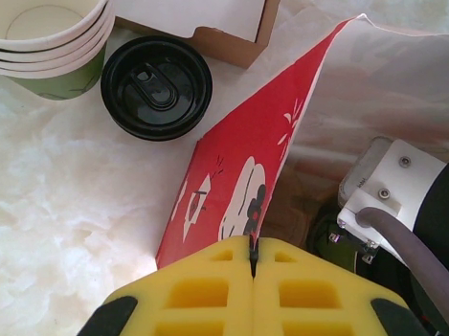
Input: If this photo were cut into a left photo and a right photo, which one, left or right, would the loose black lid mostly be missing from?
[A] left
[B] right
Output: [B]
Input: For someone behind the camera facing the same way, is the loose black lid on their left-hand side?
[A] yes
[B] no
Output: [A]
